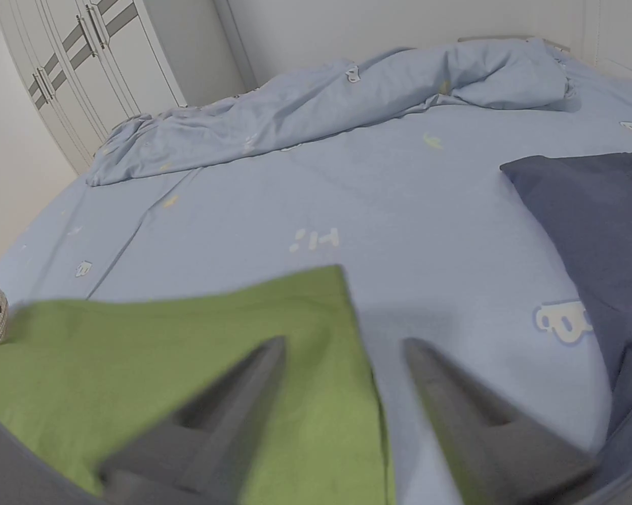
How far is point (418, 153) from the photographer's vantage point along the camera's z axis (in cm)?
31.2

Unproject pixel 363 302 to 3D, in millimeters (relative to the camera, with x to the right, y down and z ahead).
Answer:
(36, 39, 202)

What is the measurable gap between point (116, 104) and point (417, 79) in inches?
59.72

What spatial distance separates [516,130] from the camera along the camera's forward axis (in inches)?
11.22

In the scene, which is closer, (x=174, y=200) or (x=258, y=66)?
(x=174, y=200)

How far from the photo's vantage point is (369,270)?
0.719ft

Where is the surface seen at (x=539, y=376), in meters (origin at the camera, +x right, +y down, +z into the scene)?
(0.134, 0.084, 0.124)

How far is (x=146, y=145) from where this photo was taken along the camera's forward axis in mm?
626

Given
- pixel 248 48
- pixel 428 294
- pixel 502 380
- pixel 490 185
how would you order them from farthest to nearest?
pixel 248 48 → pixel 490 185 → pixel 428 294 → pixel 502 380

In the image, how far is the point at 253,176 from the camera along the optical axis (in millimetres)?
392

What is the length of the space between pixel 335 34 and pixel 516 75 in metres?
1.085

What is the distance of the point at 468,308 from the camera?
0.171 meters

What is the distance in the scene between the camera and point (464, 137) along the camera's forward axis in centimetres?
30.9

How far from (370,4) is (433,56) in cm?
92.5

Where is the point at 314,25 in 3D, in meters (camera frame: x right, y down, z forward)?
(-0.031, -1.115, 1.004)

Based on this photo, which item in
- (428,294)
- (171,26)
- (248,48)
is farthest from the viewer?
(248,48)

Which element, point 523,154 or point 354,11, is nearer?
point 523,154

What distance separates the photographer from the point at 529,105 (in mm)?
307

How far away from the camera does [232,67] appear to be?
120.9cm

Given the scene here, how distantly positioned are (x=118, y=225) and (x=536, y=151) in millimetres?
675

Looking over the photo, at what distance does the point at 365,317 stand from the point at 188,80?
1279 millimetres

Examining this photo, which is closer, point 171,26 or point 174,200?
point 174,200

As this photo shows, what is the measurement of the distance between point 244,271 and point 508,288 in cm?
23.3
